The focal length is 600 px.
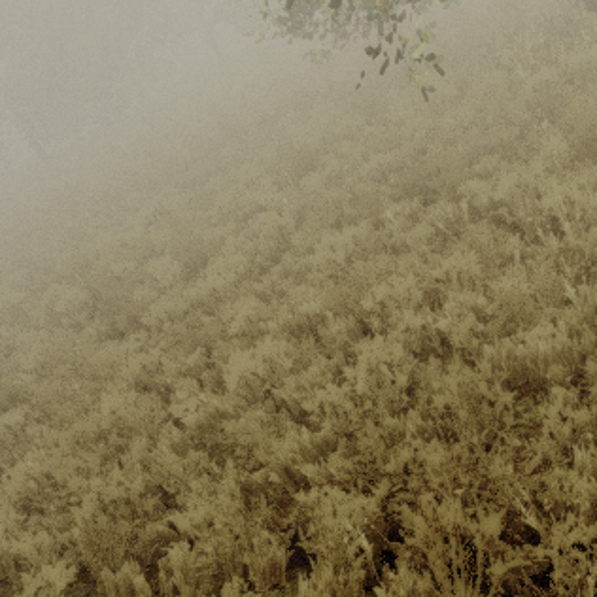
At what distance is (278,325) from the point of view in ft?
22.2

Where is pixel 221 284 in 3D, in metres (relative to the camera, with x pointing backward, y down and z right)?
(-7.74, -0.16, -0.95)

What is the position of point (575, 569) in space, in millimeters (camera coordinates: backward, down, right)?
(-3149, 1486, 1518)

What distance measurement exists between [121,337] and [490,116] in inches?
262

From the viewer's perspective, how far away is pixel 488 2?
15958mm

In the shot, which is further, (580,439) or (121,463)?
(121,463)

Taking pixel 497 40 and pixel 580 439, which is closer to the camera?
pixel 580 439

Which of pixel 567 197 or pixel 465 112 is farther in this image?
pixel 465 112

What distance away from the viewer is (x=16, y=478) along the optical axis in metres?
5.92

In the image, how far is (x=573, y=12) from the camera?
10.7 m

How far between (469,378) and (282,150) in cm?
995

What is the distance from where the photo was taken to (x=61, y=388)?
300 inches

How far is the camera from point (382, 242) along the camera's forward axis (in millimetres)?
7907

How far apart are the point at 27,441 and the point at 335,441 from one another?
14.7 ft

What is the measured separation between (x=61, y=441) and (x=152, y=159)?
15.6 metres

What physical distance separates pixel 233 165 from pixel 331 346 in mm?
8255

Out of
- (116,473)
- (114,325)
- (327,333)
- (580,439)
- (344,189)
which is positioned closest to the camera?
(580,439)

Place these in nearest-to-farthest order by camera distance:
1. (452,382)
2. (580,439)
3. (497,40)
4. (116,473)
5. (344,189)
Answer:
(580,439), (452,382), (116,473), (344,189), (497,40)

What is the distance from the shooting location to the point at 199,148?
18267 mm

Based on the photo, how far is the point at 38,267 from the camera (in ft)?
46.1

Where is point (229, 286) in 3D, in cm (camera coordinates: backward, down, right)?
(-787, -14, -87)

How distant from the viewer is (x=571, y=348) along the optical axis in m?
4.42
